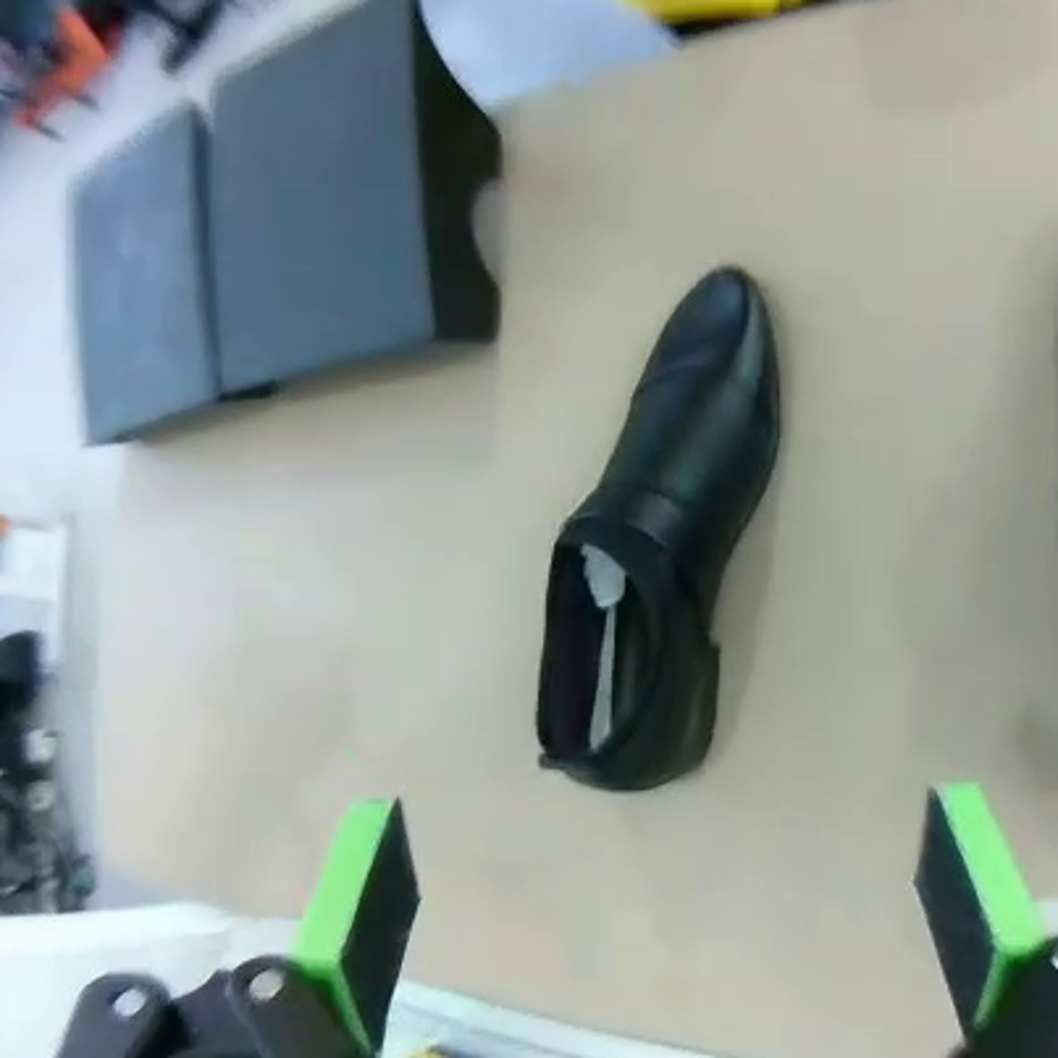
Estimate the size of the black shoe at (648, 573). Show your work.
Real size ≈ 26.8 cm
Endpoints: (600, 787), (717, 272)
Size in pixels = sqrt((717 - 600)^2 + (787 - 272)^2) = 528 px
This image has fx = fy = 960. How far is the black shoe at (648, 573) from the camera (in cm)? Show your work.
Depth = focal length * real size / size in pixels = 960 * 26.8 / 528 = 48.7 cm
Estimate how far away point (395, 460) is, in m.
0.623
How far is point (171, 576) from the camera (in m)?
0.740
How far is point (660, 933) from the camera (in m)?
0.486
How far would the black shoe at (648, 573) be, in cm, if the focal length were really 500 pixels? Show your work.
Depth = focal length * real size / size in pixels = 500 * 26.8 / 528 = 25.4 cm
